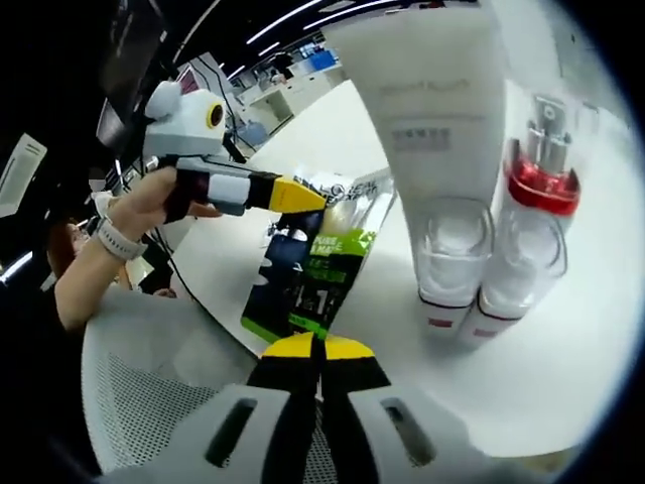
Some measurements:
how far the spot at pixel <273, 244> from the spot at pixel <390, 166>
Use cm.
12.1

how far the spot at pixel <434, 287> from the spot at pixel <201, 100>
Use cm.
21.3

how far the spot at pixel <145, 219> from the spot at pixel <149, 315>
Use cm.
14.2

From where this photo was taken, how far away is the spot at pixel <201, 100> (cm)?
13.2

